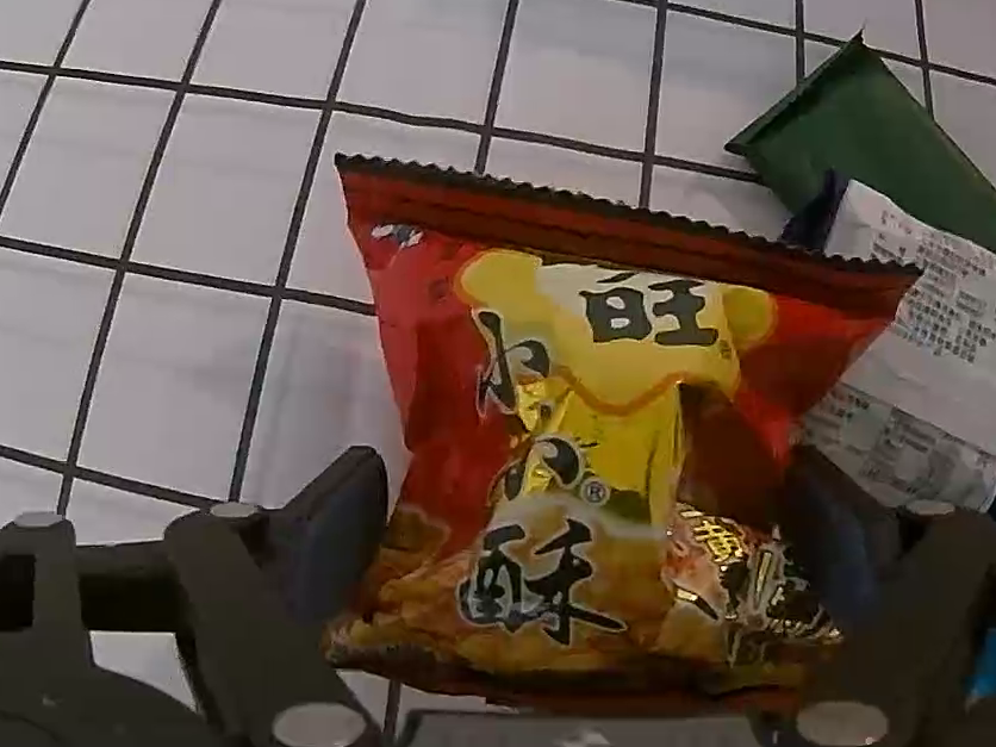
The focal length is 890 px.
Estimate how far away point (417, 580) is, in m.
0.119
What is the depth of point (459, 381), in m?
0.128
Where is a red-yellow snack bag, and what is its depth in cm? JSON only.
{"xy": [593, 368], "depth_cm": 12.2}
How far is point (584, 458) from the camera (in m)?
0.118
